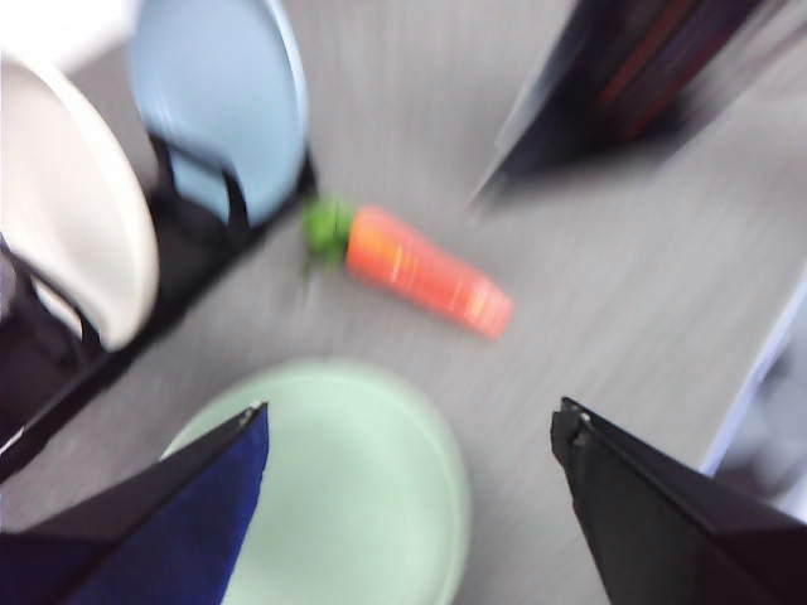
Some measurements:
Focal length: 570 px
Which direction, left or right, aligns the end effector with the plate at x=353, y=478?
For the plate at x=353, y=478, it's left.
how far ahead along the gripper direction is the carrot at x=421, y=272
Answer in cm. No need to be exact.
Approx. 31 cm.
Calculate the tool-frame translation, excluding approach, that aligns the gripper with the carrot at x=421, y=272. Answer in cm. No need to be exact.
Shift 1 cm to the right and 6 cm down.
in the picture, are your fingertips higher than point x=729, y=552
Yes.
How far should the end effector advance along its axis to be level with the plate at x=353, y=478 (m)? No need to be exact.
The plate at x=353, y=478: 0.20 m.
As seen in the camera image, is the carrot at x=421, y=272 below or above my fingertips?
The carrot at x=421, y=272 appears above the fingertips in the camera image.
